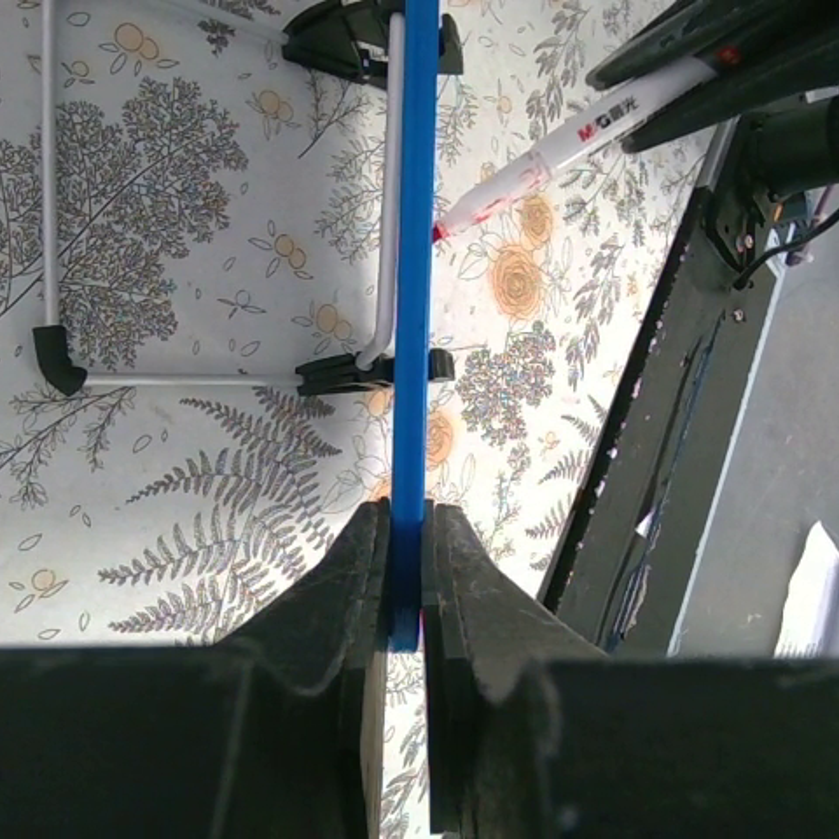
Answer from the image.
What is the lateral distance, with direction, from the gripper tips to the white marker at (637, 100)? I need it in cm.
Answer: 5.1 cm to the right
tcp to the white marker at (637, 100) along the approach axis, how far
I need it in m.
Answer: 0.088 m
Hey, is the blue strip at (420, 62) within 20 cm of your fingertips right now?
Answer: yes
